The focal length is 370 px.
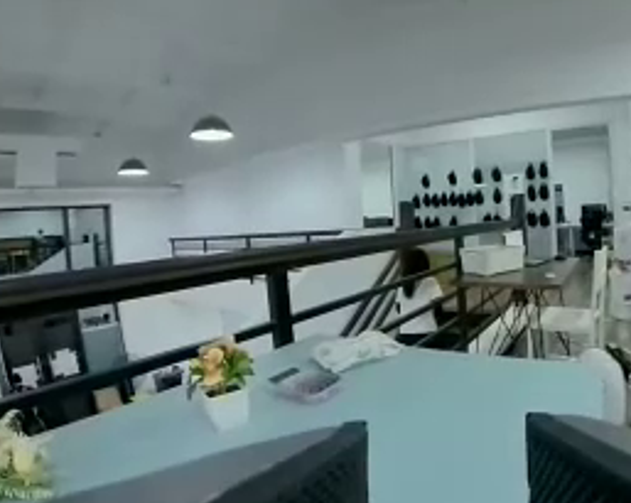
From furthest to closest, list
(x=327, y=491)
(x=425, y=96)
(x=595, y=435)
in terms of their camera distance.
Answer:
(x=425, y=96), (x=327, y=491), (x=595, y=435)

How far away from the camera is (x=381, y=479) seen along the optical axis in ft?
1.43

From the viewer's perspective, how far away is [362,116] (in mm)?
4134

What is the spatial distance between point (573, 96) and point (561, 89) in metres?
0.14

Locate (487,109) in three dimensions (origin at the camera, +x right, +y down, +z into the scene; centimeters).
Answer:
(160.7, -141.4, 318.2)

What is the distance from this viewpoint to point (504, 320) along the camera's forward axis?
275.4 cm

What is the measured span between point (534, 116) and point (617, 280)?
2468mm

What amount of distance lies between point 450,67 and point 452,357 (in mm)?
3508

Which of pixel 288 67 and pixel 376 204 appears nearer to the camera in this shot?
pixel 288 67

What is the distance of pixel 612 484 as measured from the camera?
0.170 ft

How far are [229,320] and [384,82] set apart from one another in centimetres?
365.4

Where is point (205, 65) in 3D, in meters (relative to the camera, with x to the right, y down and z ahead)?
(-1.585, -2.440, 4.840)

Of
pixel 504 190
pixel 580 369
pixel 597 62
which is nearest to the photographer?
pixel 580 369

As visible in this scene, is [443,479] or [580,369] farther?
[580,369]

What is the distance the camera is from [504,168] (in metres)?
4.70

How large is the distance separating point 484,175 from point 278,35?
11.099 ft

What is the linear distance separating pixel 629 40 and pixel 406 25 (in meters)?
2.36

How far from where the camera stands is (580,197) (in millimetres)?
4069

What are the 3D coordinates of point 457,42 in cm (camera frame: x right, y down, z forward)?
(134.6, -217.9, 329.0)

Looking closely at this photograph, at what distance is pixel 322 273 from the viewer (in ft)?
11.21

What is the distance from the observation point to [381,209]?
17.894ft

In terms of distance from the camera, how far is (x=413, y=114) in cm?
371.1

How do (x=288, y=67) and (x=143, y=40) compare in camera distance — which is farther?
(x=288, y=67)
